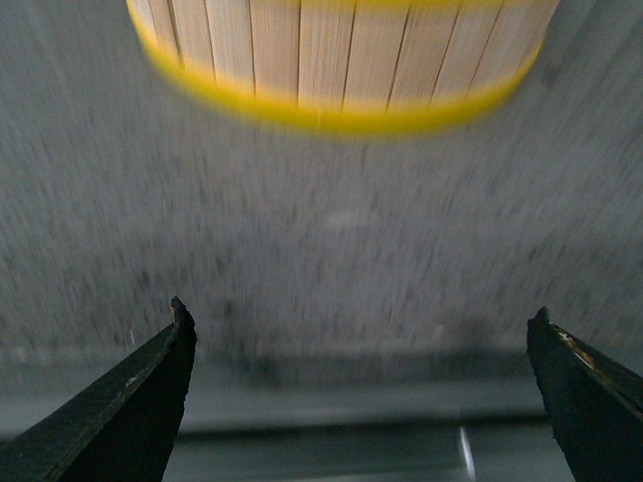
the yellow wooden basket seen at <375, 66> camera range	14.0 cm
